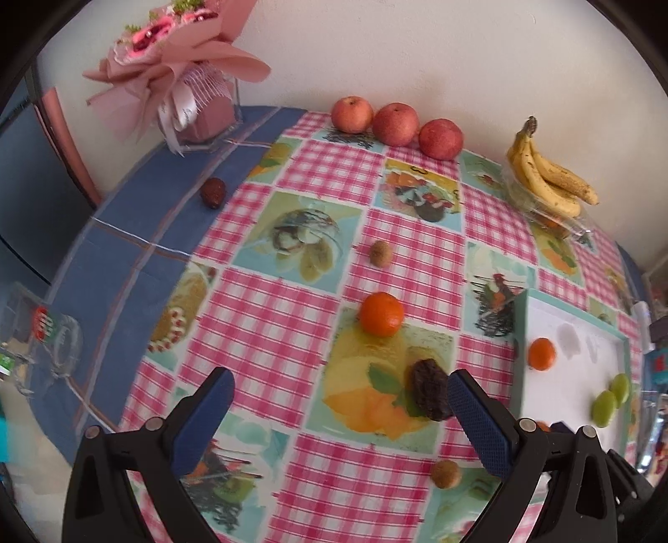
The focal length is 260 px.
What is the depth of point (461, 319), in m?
0.24
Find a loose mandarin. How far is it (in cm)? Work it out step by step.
Position in the image: (382, 313)
Opposite edges: (369, 336), (392, 295)
Size in the image = √((392 − 369)² + (336 − 295)²) = 47 px
Physical size ≈ 3.9 cm
Depth = focal length × physical size ÷ size in the image = 260 × 3.9 ÷ 47 = 21.6 cm
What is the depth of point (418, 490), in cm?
16.5
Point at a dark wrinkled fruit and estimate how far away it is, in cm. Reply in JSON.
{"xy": [430, 395], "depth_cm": 18.4}
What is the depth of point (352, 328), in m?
0.23
